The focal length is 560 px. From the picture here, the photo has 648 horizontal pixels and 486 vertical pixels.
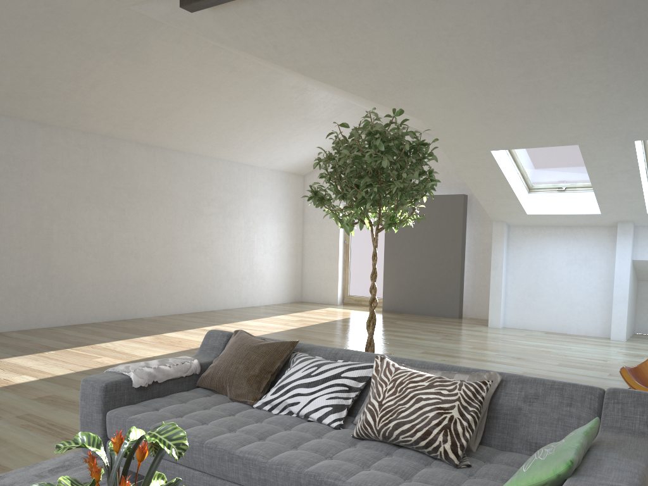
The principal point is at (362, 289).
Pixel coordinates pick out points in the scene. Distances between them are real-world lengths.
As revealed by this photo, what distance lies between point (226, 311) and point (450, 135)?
546 cm

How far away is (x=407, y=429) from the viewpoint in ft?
7.34

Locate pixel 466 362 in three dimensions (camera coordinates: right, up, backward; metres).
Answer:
(1.14, -0.81, -6.18)

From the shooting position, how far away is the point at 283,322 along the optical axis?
901cm

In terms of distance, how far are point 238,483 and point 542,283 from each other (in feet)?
24.4

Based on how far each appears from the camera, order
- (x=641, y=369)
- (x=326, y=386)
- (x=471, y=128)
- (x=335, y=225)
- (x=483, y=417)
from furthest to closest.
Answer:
(x=335, y=225) → (x=471, y=128) → (x=641, y=369) → (x=326, y=386) → (x=483, y=417)

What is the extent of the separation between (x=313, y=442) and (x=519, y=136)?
5.29m

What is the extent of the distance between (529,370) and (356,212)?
350cm

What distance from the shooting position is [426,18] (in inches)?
201

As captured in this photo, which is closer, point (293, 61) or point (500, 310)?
point (293, 61)

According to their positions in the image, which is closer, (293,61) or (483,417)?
(483,417)

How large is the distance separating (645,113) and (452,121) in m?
2.03

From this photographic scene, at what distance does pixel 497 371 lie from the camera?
2550mm

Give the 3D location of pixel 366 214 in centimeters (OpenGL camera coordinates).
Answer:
(2, 46, -344)

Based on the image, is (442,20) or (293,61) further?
(293,61)

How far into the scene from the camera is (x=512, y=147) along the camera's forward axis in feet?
22.4

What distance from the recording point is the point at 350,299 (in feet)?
39.5

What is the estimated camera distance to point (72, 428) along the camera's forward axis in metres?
3.66

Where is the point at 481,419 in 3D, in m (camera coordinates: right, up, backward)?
(0.50, -0.55, -2.36)

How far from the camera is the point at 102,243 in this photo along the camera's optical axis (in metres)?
8.39

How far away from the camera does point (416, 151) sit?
10.9ft

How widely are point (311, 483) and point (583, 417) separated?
1.12 metres

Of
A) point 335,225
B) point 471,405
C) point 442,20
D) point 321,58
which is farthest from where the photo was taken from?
point 335,225
